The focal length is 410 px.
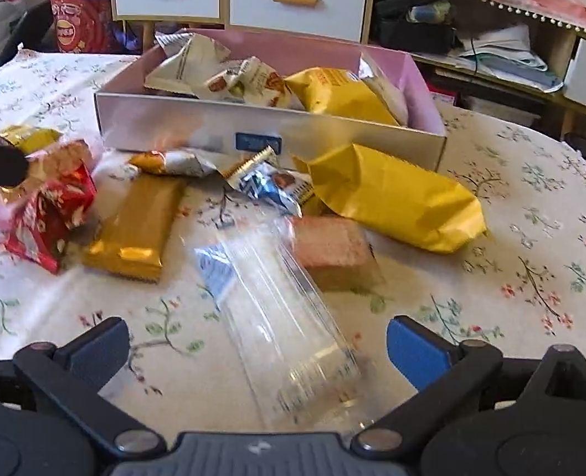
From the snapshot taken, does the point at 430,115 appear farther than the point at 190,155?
Yes

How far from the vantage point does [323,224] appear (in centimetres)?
21.7

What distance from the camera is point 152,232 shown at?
0.701ft

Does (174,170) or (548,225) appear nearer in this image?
(174,170)

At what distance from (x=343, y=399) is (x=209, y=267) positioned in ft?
0.294

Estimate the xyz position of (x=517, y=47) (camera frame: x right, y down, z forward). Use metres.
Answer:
(0.602, -0.489, 0.883)

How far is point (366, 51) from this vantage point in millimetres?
380

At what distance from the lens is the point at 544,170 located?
335 mm

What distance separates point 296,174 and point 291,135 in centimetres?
2.8

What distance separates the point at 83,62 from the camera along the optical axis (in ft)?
1.465

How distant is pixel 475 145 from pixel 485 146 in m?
0.011

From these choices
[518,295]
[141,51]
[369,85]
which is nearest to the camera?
[518,295]

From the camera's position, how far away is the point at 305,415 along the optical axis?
145mm

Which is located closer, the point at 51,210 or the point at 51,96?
the point at 51,210

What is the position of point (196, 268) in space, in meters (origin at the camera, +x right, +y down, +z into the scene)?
(-0.051, 0.016, 0.213)

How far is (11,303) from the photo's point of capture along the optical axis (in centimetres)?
18.2

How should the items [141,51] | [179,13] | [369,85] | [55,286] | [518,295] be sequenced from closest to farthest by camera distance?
[55,286], [518,295], [369,85], [179,13], [141,51]

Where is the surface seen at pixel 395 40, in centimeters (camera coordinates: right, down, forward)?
(26.6, -49.1, 93.3)

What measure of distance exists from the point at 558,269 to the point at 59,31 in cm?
157.9

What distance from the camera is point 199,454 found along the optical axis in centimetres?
5.4

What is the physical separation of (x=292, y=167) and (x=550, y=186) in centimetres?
23.5

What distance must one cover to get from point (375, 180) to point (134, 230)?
0.434 ft

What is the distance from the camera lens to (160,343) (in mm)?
176
